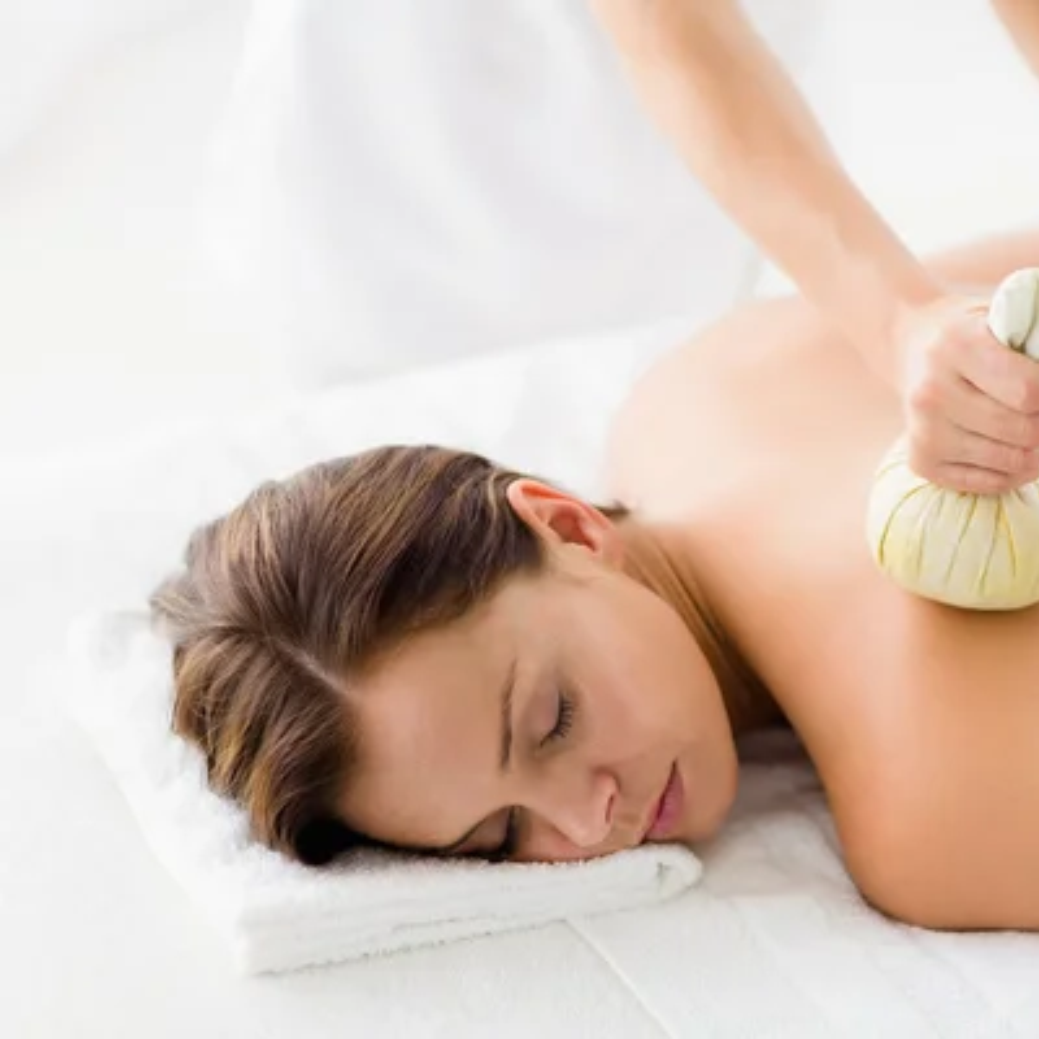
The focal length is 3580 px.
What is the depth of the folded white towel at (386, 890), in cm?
170.2
